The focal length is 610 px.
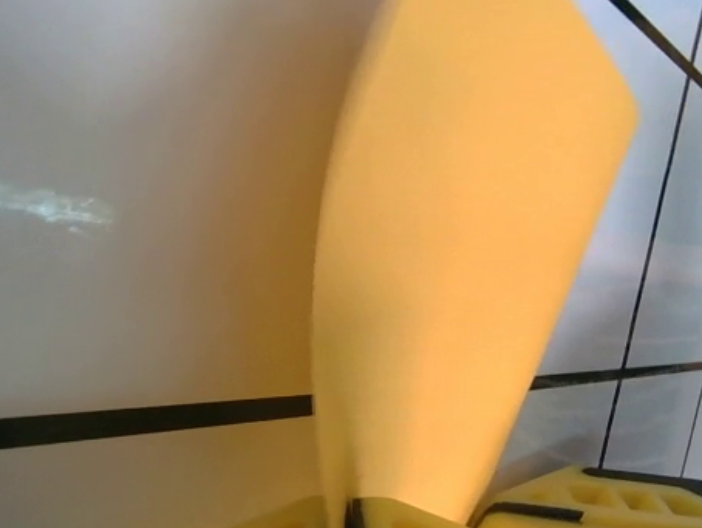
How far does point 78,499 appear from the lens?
7.9 centimetres

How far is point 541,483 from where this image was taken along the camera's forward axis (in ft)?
0.511

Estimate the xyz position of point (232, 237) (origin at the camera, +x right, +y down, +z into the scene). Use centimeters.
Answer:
(-1.7, -0.4, 9.0)

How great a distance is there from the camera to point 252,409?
0.097m

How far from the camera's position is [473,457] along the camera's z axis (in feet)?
0.421

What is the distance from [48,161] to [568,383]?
15.1 centimetres

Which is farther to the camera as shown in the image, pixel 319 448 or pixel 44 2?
pixel 319 448

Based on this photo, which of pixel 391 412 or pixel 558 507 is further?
pixel 558 507

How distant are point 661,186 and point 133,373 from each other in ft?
0.584

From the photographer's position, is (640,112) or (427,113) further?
(640,112)

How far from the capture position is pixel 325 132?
9.8 centimetres

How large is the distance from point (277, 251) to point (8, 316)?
0.129ft

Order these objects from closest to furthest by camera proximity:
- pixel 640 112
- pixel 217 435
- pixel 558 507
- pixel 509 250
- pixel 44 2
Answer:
pixel 44 2 < pixel 217 435 < pixel 509 250 < pixel 558 507 < pixel 640 112

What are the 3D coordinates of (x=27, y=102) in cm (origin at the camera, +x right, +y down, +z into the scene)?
(-3.6, -1.8, 6.8)

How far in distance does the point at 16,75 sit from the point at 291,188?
4.0cm

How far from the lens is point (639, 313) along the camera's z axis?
0.204 meters

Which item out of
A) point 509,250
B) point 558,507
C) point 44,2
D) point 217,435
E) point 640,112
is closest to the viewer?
point 44,2

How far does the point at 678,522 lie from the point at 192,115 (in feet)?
0.452

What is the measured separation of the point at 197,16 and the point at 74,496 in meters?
0.065

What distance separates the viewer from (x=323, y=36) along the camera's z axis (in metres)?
0.096

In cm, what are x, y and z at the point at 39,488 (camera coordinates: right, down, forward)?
(-4.0, 2.9, 7.5)

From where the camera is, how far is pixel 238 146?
0.088 m

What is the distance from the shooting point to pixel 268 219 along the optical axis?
94 millimetres
